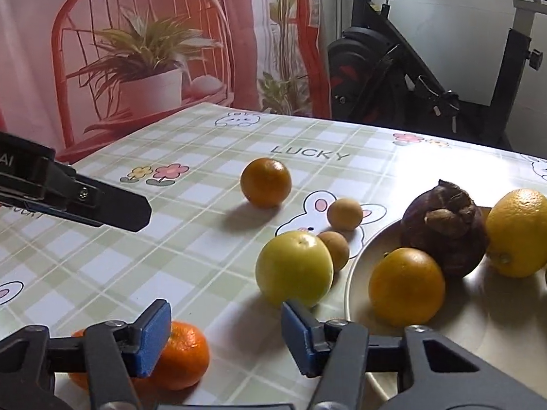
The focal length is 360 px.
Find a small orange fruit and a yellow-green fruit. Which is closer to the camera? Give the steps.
Small orange fruit: pixel (265, 180), depth ≈ 29.8 cm
Yellow-green fruit: pixel (295, 268), depth ≈ 19.3 cm
Compare the depths: 19.3 < 29.8
Closer: yellow-green fruit
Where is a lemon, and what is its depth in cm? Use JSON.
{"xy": [521, 227], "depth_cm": 16.1}
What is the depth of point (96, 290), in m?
0.256
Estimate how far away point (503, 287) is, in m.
0.178
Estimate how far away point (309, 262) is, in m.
0.193
